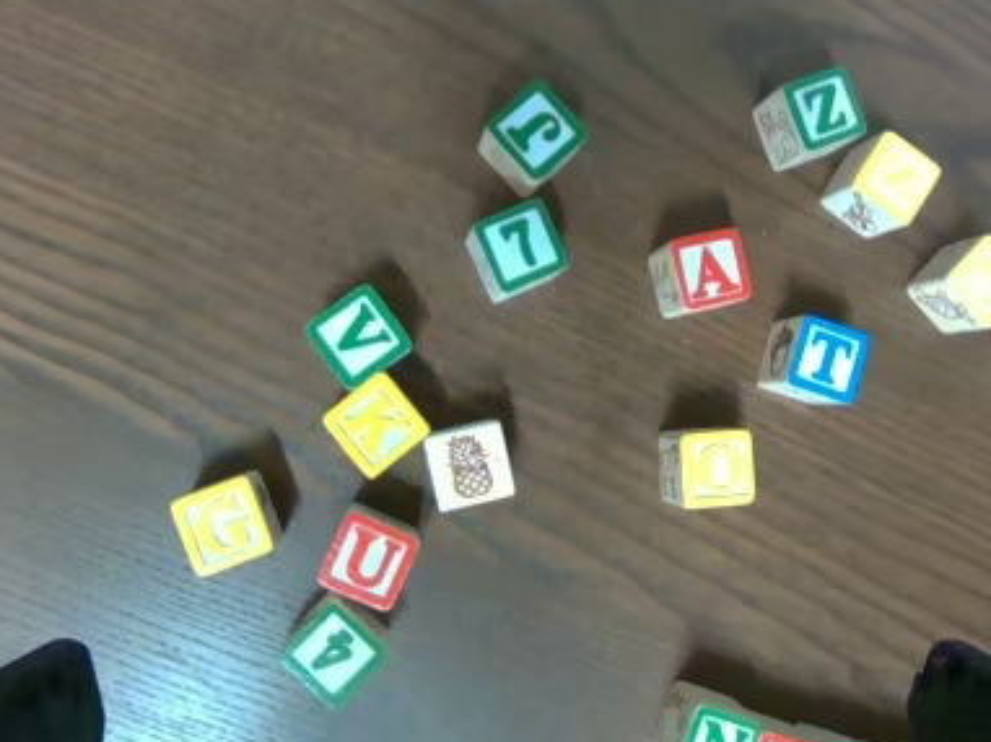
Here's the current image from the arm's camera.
> If this photo were rotated 90 degrees counterclockwise, would the yellow cube located at (374, 421) end up above or below the yellow-topped cube located at (888, 175)?
below
> The yellow-topped cube located at (888, 175) is not as close as the yellow-faced cube located at (709, 481) to which side edge of the photo, left or right?
left
> If the yellow cube located at (374, 421) slides left in the image, does the sideways gap between it and the yellow-faced cube located at (709, 481) get smaller?
no
> In a NumPy image array indexed as img[row, col] with row 0 at the top, is the row index of the yellow-topped cube located at (888, 175) larger than that of the yellow cube located at (374, 421)?
no
